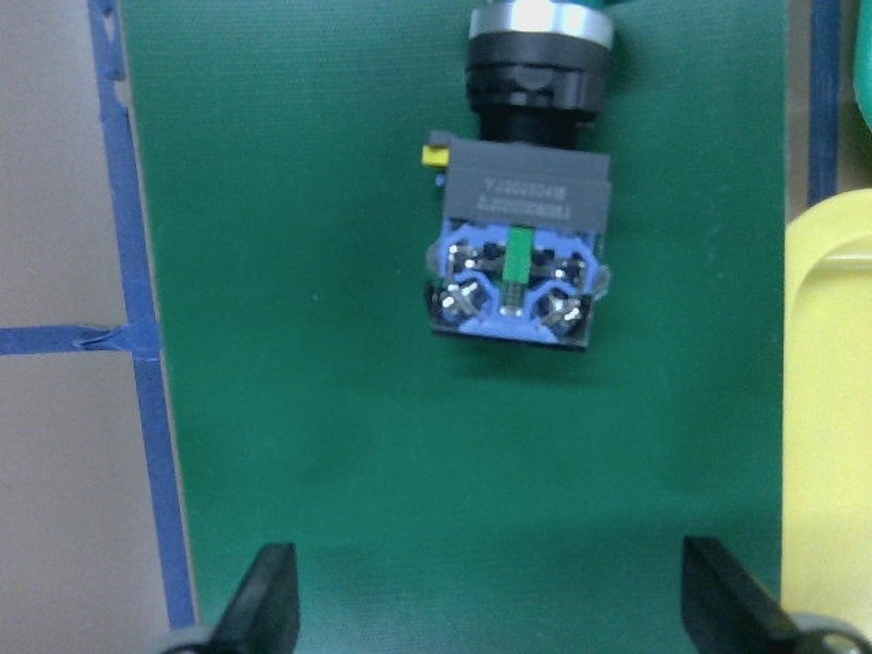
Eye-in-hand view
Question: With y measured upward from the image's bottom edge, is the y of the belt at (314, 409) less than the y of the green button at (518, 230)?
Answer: Yes.

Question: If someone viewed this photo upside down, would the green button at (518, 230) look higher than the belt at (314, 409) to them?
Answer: No.

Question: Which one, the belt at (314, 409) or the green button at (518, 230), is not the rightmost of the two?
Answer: The belt.

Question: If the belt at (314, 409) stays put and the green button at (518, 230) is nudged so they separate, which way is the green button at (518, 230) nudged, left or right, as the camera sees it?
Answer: Right.

